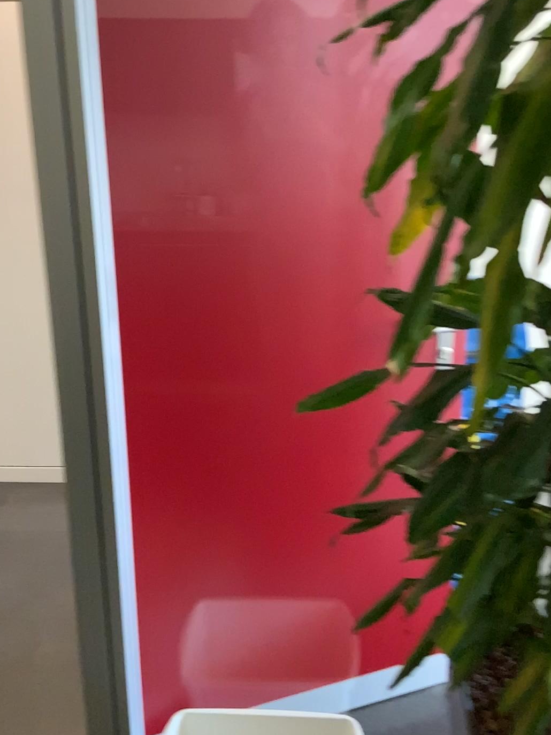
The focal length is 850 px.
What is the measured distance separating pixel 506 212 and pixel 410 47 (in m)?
1.26

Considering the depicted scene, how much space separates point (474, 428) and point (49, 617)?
1952 millimetres

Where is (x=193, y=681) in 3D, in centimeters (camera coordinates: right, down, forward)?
(-20, 77, 211)

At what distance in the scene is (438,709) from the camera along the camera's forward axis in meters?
2.27

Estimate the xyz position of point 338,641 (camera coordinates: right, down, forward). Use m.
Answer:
(0.16, 0.71, 2.24)

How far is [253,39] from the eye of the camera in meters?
1.68

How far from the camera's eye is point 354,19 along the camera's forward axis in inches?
68.8

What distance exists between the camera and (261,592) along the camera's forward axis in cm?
210

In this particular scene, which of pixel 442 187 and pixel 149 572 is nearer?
pixel 442 187

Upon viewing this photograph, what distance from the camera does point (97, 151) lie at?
1.51 metres

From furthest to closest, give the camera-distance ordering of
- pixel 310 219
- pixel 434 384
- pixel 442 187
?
pixel 310 219 → pixel 434 384 → pixel 442 187

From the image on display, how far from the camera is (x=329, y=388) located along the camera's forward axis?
1.10 m

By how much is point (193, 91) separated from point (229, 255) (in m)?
0.34

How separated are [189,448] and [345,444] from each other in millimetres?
394

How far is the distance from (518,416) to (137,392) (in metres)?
1.01

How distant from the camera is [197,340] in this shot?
183 cm

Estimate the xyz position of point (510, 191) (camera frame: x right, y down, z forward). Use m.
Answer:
(0.19, -0.14, 0.69)

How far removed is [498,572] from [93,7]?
1.19m

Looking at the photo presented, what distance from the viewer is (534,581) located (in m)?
1.02

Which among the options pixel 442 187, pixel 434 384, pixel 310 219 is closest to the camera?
pixel 442 187

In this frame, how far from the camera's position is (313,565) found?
6.97ft

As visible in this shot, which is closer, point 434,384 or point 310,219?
point 434,384

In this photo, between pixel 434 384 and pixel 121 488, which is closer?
pixel 434 384
